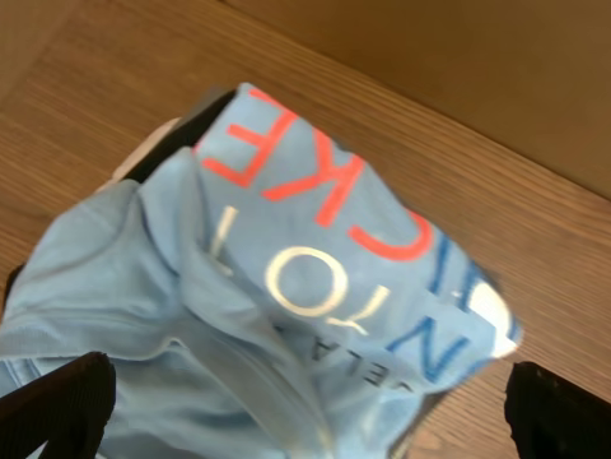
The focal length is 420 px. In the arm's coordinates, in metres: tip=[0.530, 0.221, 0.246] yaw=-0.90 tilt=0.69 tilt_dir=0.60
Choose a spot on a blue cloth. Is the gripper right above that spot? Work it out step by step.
Blue cloth: pixel (284, 307)
Going straight down, the gripper lands at: (296, 353)
Offset right in the image ≈ -0.007 m
Offset up in the image ≈ 0.021 m
Image right, in the arm's axes = (cos(yaw), sin(yaw)) = (cos(-0.90), sin(-0.90)) = (0.622, -0.783)
Image up, in the arm's axes = (-sin(yaw), cos(yaw)) = (0.783, 0.622)
Move = offset right × image right + offset up × image up = -0.007 × (0.622, -0.783) + 0.021 × (0.783, 0.622) = (0.012, 0.019) m
Target = tip + move = (0.530, 0.221) + (0.012, 0.019) = (0.542, 0.240) m
Length of the move = √(0.012² + 0.019²) = 0.022 m
Lined up (within 0.02 m)? 0.022 ≥ 0.02, so no
